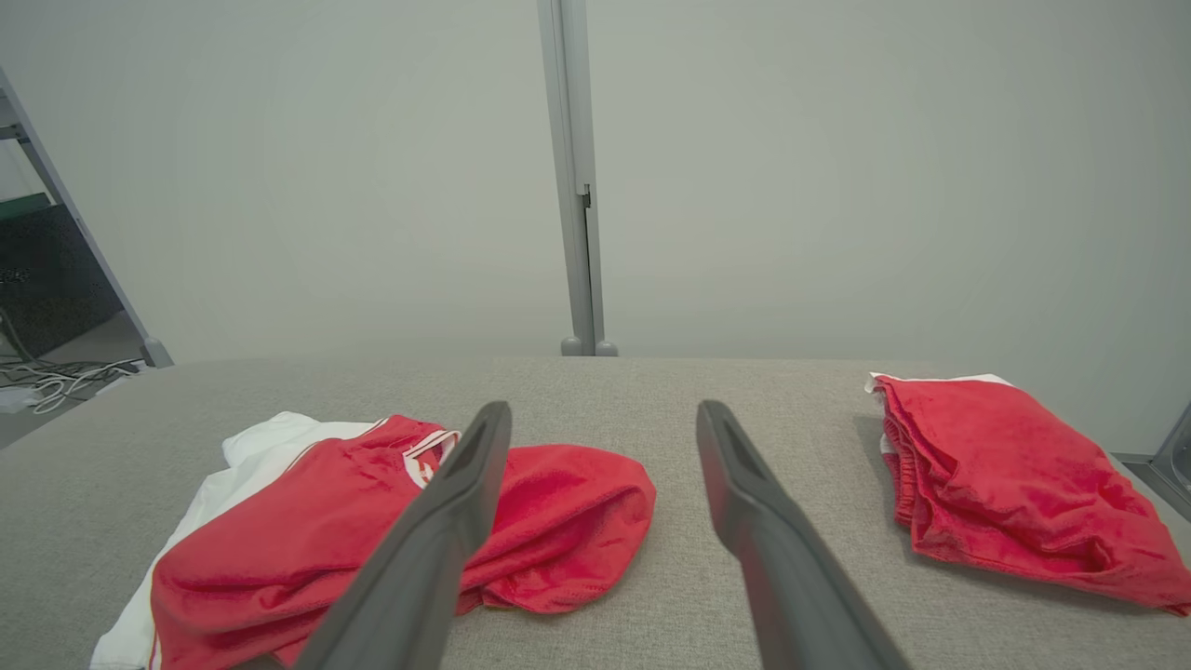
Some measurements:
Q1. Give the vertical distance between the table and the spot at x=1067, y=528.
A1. around 1.2 inches

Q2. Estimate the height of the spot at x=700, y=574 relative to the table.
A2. around 0.0 inches

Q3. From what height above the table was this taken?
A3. around 9.3 inches

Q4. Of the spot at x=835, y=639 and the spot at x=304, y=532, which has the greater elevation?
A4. the spot at x=835, y=639

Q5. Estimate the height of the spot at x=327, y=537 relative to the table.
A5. around 2.1 inches

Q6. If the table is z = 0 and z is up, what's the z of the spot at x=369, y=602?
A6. around 7.2 inches

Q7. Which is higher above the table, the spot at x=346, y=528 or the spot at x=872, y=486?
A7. the spot at x=346, y=528

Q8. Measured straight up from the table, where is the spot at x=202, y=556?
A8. around 2.2 inches

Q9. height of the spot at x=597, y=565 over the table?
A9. around 0.7 inches

